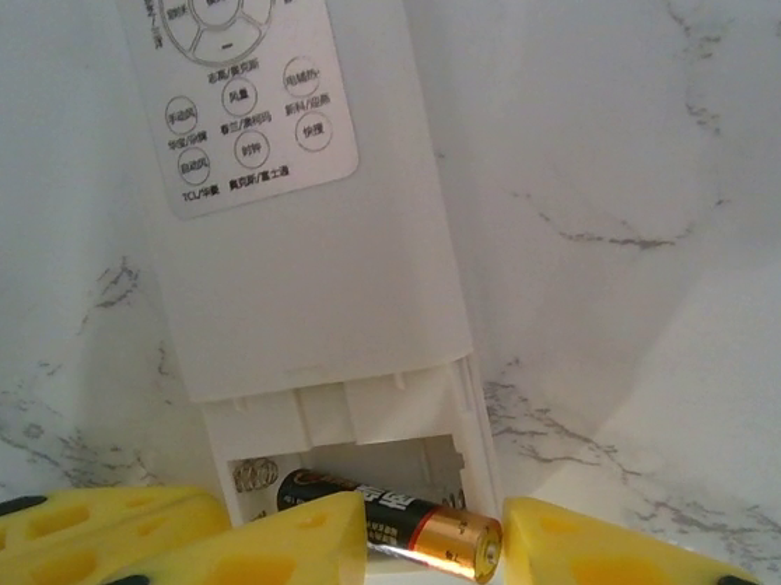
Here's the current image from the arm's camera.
(1) If the battery seen at x=448, y=539 tows the white remote control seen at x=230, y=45 behind it, which way is the pair heading in the image, right or left?
Solution: Right
(2) Which way should I push the battery seen at x=448, y=539 to get it closer to the white remote control: left or right, from the camera's view?
Solution: Left
(3) Using screen coordinates where y increases downward, is the dy needed to move a cursor from the white remote control to the battery seen at x=448, y=539 positive or negative?
Solution: Positive
